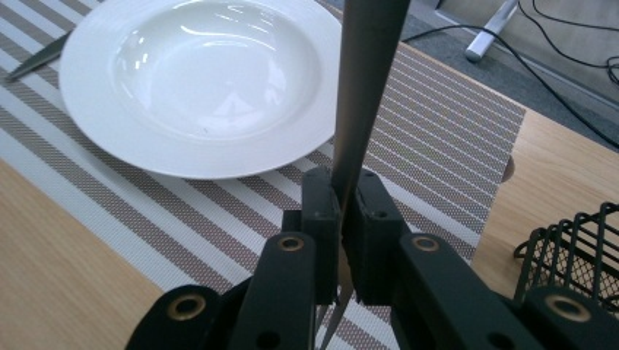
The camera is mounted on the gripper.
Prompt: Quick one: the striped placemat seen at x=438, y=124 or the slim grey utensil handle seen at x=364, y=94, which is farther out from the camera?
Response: The striped placemat.

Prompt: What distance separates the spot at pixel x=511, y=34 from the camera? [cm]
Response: About 146.0 cm.

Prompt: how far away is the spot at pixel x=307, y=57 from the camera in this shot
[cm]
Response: About 26.5 cm.

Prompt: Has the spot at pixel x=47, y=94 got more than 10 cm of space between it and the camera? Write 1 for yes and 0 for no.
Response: 1

